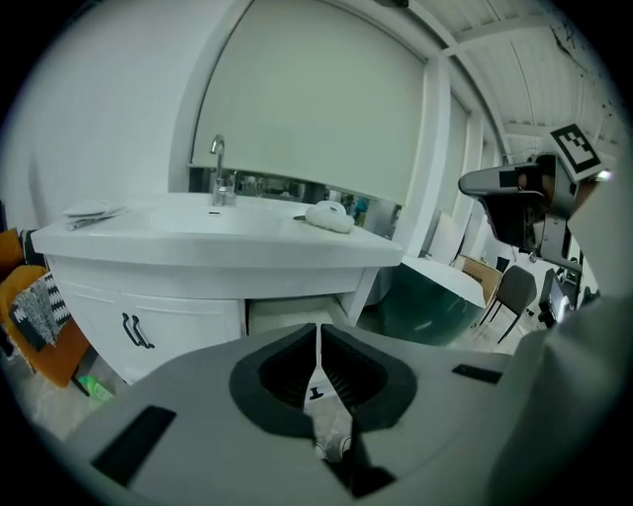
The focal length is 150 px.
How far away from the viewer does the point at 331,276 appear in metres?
0.333

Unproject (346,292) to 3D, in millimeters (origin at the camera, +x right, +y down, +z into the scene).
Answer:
(72, 107, 376)

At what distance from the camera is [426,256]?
5.799 ft

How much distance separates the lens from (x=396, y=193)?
1090 millimetres

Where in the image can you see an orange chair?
(57,364)

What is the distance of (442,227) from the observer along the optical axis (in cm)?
169.0

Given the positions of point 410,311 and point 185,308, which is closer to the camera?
point 185,308

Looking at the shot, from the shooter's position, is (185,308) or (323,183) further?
(323,183)

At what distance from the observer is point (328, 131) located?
74.4 centimetres

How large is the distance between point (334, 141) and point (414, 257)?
1.167 m

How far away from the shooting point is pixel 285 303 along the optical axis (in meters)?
0.430

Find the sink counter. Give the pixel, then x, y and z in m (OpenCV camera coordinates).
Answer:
(227, 242), at (-0.129, -0.012, 0.193)

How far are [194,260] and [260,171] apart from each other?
71.3cm

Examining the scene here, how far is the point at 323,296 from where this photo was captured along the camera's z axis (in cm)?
45.6

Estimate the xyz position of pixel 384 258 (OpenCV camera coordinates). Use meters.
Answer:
(0.148, 0.017, 0.321)

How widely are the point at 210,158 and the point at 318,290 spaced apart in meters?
0.844

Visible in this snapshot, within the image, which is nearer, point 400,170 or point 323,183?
point 323,183

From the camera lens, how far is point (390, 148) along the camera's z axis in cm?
91.4

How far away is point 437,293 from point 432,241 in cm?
175.7
